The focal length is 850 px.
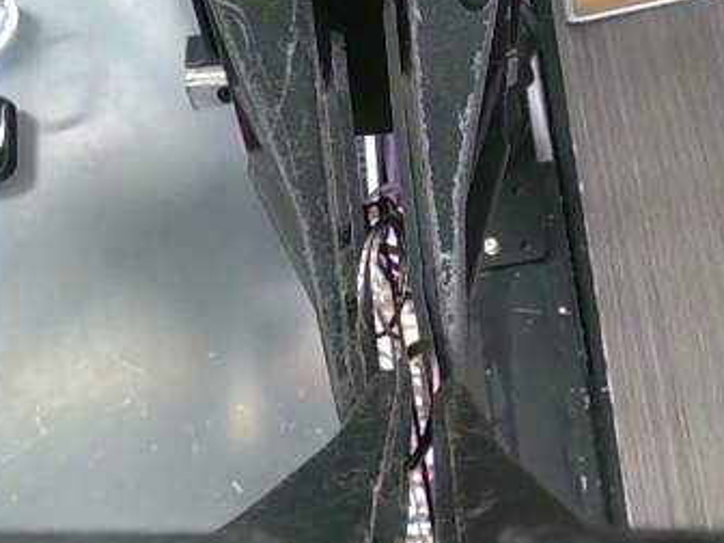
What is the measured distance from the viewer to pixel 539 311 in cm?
51.7

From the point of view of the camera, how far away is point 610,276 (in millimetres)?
509

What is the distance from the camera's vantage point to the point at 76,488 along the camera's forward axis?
0.59 m

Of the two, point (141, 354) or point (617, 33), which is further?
point (141, 354)

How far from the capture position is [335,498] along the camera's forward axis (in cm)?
9.1

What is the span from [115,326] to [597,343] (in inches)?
13.38

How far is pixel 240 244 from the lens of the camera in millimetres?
607

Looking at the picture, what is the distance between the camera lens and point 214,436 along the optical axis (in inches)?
22.17

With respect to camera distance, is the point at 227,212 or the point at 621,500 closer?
the point at 621,500

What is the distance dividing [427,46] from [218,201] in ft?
1.62

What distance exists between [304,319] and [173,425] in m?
0.11

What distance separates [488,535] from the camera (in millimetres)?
80

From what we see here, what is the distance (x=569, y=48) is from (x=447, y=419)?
50.0 centimetres

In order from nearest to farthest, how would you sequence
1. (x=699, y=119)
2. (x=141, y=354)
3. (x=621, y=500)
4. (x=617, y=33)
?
(x=621, y=500), (x=699, y=119), (x=617, y=33), (x=141, y=354)

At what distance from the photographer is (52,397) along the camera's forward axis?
618 mm

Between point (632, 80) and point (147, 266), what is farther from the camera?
point (147, 266)

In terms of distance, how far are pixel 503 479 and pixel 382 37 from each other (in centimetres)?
10.7

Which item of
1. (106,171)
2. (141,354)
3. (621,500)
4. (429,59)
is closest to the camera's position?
(429,59)

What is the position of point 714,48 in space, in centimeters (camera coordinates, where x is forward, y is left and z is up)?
(53.4, -22.9, 14.5)

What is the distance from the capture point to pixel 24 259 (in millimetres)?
669

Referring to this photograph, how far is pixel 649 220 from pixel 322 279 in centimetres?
40.6

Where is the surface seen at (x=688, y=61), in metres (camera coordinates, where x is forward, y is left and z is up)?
(0.537, -0.213, 0.137)

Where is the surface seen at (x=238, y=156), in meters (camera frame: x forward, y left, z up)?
(0.634, 0.090, 0.084)
